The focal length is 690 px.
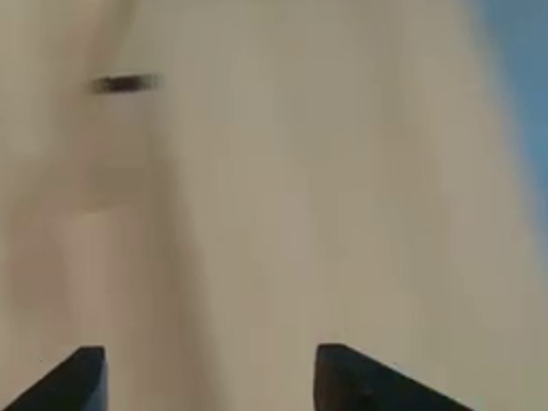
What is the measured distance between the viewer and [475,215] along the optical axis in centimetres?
40.1

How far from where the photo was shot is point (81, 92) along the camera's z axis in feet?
1.652

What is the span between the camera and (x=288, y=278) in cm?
35.3

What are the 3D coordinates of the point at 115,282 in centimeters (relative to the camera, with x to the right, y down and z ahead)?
(-11.1, 5.4, 46.8)

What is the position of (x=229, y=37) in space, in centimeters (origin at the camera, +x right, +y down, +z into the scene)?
(-2.6, -9.1, 38.6)

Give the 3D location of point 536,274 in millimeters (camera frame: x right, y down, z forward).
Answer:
(139, 39, 402)

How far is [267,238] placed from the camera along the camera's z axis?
1.166 ft

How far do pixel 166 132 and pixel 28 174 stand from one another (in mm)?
166

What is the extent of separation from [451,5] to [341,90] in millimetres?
93

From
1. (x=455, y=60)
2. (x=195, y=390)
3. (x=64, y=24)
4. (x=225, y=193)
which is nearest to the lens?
(x=225, y=193)

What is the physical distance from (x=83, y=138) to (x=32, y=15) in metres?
0.106

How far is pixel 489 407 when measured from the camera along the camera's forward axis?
1.208 ft

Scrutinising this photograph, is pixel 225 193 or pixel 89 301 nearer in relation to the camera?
pixel 225 193

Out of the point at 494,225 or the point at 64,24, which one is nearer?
the point at 494,225

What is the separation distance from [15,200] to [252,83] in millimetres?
196

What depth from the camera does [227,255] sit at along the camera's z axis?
34.5cm

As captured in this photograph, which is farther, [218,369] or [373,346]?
[373,346]

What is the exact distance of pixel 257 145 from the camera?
1.215 ft

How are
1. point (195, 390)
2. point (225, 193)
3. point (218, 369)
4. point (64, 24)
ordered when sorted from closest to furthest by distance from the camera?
point (218, 369)
point (225, 193)
point (195, 390)
point (64, 24)

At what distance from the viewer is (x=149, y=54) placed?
36.4 centimetres

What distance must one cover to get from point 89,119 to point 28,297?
141mm

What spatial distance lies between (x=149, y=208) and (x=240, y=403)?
8.15 inches

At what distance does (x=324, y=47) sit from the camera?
0.404 meters
